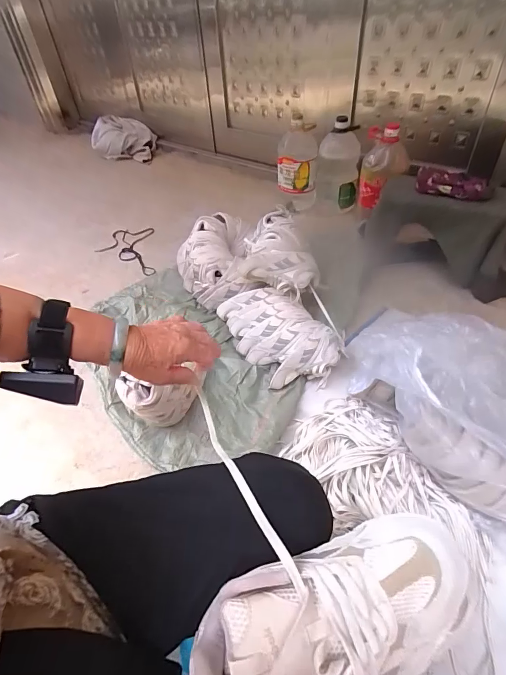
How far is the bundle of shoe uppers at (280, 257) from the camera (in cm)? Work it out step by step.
Edge pixels: (260, 219), (298, 296)
True size ≈ 24.1 cm
Apparent size = √((298 - 260)² + (296 - 219)²) = 86 px
Focal length ≈ 360 px
Distance from the camera = focal length · true size / apparent size = 360 · 24.1 / 86 = 100.9 cm
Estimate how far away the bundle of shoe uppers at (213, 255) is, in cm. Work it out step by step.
Edge pixels: (213, 213), (213, 310)
True size ≈ 30.9 cm
Apparent size = 310 - 213 = 97 px
Distance from the camera = focal length · true size / apparent size = 360 · 30.9 / 97 = 114.7 cm
